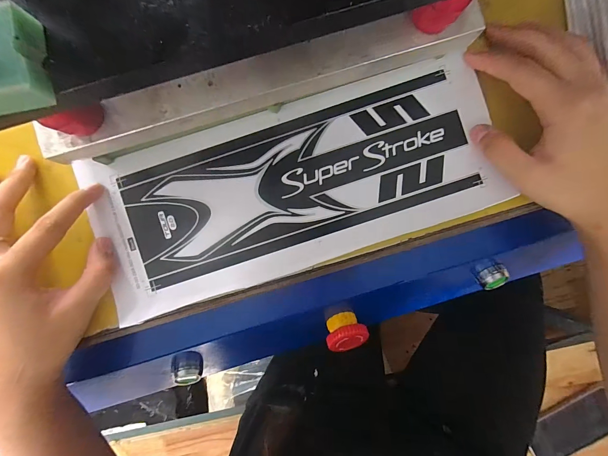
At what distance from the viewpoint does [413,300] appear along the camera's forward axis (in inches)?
12.33

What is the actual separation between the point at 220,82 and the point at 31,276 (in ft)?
0.581

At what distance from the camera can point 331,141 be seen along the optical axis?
232mm

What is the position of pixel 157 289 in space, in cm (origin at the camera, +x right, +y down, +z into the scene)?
(-11.2, 4.6, 22.7)

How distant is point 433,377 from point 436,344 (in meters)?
0.051

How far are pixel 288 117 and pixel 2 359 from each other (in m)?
0.251

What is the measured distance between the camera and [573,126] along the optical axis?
0.193m

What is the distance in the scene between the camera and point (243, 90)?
0.640 feet

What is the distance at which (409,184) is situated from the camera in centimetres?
23.3

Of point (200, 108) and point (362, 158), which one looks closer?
point (200, 108)

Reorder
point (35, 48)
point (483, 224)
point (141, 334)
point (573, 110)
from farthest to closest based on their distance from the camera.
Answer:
point (141, 334), point (483, 224), point (573, 110), point (35, 48)

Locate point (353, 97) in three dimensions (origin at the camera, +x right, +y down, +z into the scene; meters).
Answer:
(0.038, -0.101, 0.231)

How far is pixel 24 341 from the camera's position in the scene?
0.625ft

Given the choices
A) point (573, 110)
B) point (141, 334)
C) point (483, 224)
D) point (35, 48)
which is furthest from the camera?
point (141, 334)

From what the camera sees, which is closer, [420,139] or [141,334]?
[420,139]

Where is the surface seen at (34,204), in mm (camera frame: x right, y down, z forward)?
(-205, -18, 226)

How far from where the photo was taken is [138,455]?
494 millimetres

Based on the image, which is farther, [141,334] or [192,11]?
[141,334]

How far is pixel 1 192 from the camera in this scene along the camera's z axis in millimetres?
202

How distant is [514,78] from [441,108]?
0.161 ft

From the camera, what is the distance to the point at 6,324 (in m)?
0.186

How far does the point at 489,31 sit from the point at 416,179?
5.14 inches

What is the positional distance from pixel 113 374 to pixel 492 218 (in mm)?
379
